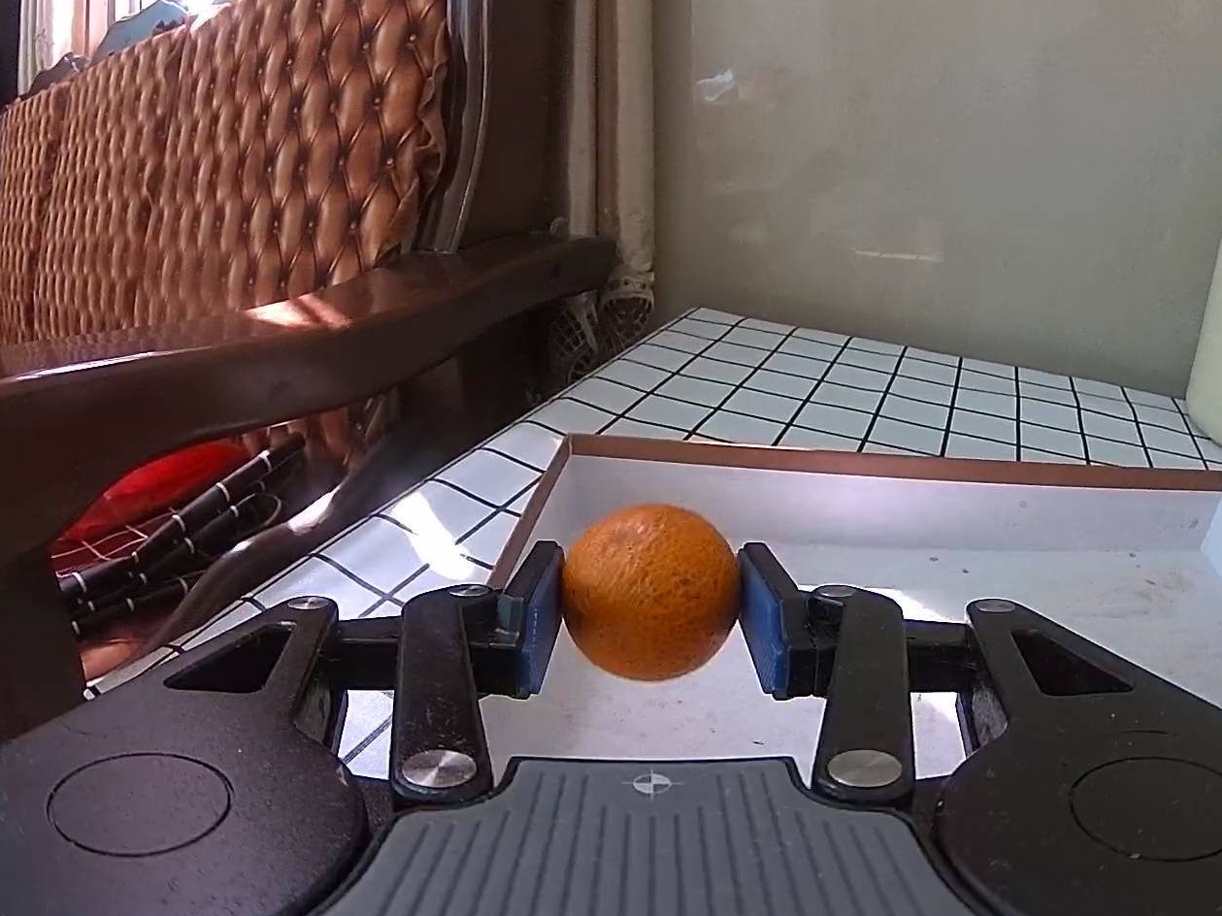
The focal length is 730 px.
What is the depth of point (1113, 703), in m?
0.06
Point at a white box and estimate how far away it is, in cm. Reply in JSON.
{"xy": [1081, 599], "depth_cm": 26.3}
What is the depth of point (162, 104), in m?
0.71
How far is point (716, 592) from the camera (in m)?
0.13
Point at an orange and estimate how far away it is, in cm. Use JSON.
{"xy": [651, 591], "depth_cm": 12.7}
